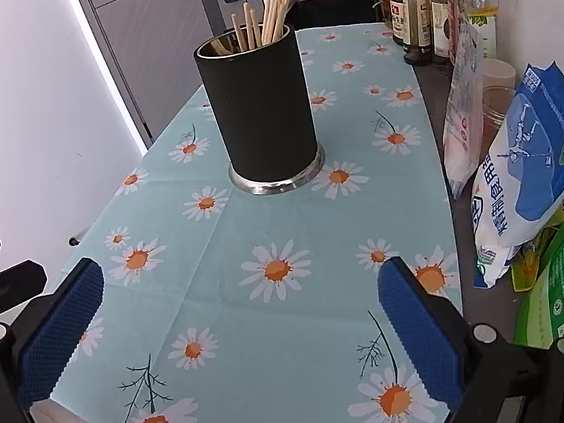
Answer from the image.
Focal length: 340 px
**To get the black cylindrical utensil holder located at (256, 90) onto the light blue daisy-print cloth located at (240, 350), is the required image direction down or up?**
down

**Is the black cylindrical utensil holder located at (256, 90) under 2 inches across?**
No

